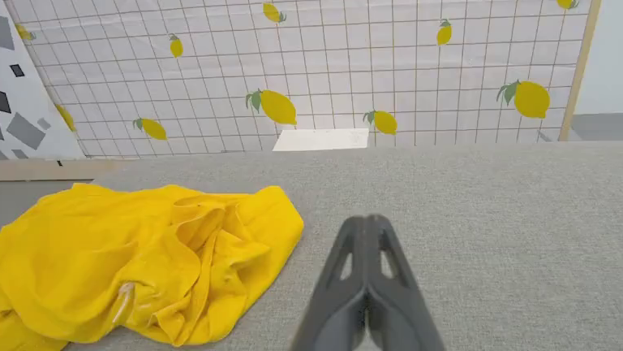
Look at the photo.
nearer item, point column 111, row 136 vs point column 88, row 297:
point column 88, row 297
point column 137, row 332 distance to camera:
0.27 metres
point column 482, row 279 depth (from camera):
0.26 metres
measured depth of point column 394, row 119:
0.95 metres
